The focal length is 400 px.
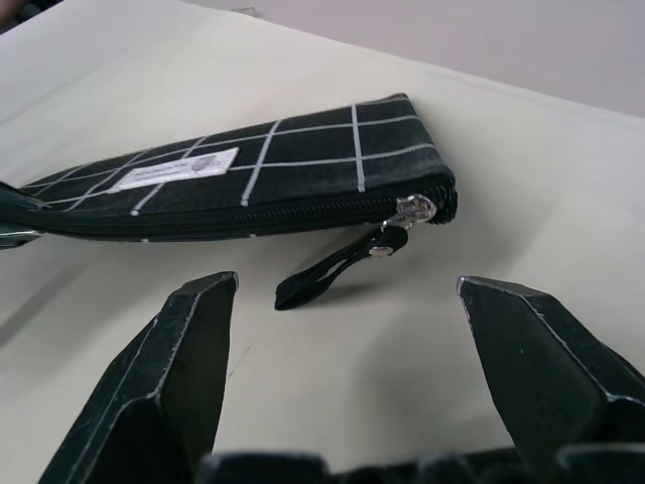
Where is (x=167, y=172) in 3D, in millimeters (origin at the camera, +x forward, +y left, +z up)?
(179, 67, 31)

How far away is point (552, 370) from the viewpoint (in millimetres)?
66

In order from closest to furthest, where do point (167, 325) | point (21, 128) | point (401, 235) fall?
point (167, 325) → point (401, 235) → point (21, 128)

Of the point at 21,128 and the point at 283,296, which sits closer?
the point at 283,296

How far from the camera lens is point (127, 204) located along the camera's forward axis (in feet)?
0.51

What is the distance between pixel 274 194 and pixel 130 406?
0.09 m

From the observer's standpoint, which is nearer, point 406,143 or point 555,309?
point 555,309

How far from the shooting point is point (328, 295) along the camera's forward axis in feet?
0.53

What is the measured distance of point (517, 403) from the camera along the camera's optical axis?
7.6cm

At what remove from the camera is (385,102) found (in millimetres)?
203

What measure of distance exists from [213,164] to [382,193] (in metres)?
0.08

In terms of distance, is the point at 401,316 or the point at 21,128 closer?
the point at 401,316

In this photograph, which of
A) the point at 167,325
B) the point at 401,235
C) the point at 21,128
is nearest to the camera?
the point at 167,325

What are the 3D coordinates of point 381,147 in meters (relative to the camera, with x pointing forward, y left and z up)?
(0.155, -0.025, 0.037)

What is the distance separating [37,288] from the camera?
0.21m

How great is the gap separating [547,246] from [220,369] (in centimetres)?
13.3

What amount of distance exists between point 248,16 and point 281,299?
29.1 centimetres

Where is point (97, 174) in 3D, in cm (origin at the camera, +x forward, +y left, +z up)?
(19.7, 11.0, 3.3)

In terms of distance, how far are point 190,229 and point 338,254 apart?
0.183 feet

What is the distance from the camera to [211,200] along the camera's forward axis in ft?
0.47

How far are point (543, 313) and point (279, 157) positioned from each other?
122mm

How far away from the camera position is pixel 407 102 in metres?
0.20

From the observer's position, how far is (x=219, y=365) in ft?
0.28
